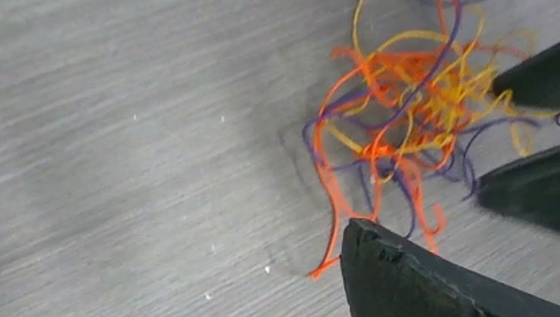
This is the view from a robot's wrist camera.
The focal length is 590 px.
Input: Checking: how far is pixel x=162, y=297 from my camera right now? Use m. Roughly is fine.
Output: Estimated at 0.27 m.
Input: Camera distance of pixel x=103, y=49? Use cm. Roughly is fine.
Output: Close to 26 cm.
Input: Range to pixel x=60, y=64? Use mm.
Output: 245 mm or so.
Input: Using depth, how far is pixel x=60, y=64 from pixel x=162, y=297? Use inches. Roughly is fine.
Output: They're about 5 in apart.
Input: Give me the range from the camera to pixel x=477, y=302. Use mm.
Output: Depth: 94 mm.
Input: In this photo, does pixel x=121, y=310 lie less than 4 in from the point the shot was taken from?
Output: no
